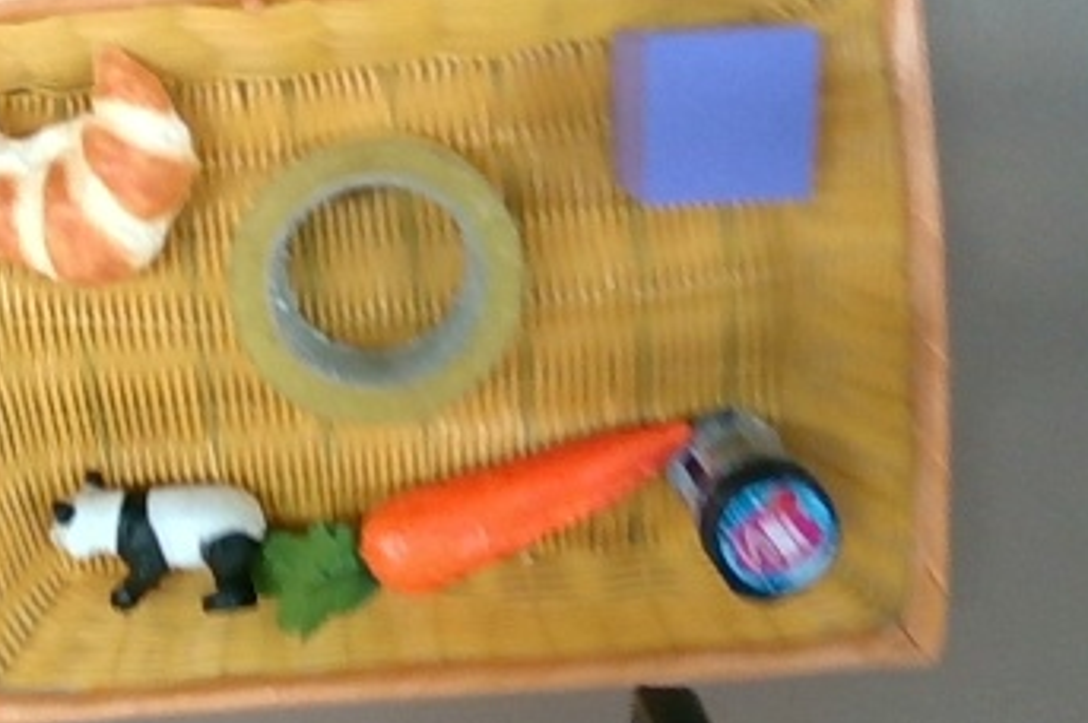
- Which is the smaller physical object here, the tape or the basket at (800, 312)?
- the tape
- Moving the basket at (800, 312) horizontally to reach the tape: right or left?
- left
